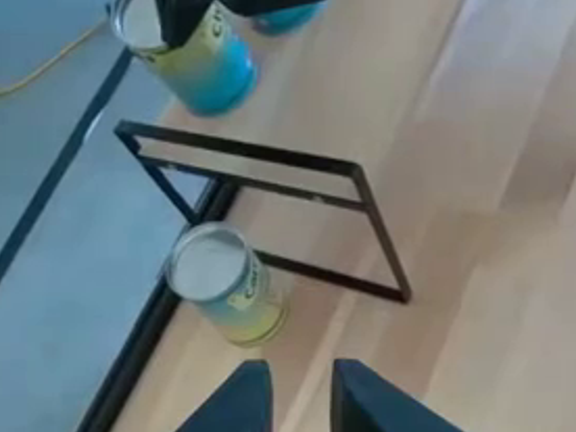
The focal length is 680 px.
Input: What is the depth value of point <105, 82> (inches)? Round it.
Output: 87 in
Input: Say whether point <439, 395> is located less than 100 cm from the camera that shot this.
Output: Yes
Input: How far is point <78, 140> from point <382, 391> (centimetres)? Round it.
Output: 212 cm
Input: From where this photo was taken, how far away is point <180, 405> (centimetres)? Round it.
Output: 57 cm
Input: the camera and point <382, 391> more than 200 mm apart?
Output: No
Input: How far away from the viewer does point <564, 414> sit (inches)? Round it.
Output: 19 in
